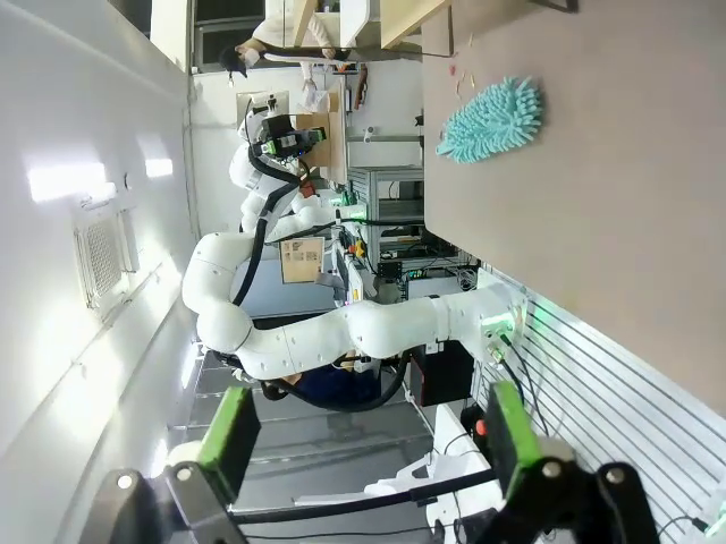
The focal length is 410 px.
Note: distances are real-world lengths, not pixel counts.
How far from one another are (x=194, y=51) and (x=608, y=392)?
7.165m

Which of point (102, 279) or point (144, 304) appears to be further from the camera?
point (144, 304)

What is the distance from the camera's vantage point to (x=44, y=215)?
6.793 feet

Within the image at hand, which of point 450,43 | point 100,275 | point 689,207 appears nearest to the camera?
point 689,207

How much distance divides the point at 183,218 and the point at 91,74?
311.5 centimetres

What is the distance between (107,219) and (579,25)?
367.6cm

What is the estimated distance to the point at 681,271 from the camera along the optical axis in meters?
0.341

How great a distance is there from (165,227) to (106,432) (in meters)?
2.870

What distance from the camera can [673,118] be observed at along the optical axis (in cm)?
31.8

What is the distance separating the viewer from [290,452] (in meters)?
4.137

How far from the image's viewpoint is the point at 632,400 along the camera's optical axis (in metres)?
0.569

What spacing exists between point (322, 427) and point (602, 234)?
14.661 ft

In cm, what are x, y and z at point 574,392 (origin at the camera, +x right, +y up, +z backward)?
(42.2, -22.6, -72.6)

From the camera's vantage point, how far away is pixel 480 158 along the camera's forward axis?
0.737 meters

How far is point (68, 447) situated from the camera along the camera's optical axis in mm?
1974

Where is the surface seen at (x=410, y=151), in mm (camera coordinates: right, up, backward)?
(397, 1100, -3380)

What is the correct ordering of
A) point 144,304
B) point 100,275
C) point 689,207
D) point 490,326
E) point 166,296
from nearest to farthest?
point 689,207, point 490,326, point 100,275, point 144,304, point 166,296

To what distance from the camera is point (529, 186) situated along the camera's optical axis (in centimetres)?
60.8

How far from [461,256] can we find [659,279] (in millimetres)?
2176

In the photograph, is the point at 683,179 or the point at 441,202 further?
the point at 441,202

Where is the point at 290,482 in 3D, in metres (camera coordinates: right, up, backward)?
(-0.741, -2.065, -3.800)

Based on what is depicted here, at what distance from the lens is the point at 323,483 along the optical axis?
12.500 ft

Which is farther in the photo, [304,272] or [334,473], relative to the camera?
[334,473]
